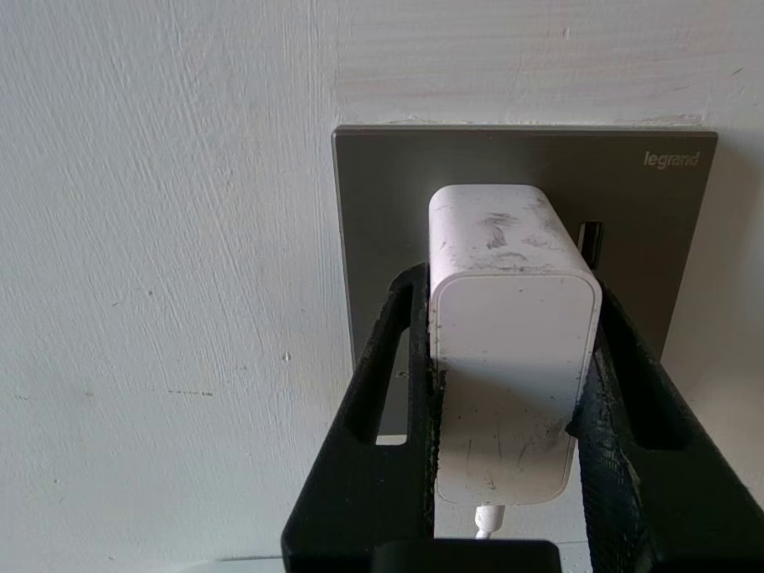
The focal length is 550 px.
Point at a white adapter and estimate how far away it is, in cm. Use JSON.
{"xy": [516, 294], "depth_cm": 9.4}
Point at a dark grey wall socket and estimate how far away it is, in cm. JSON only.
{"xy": [620, 177], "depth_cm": 13.0}
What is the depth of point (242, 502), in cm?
18.6
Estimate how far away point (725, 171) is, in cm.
13.7
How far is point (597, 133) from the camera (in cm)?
12.6
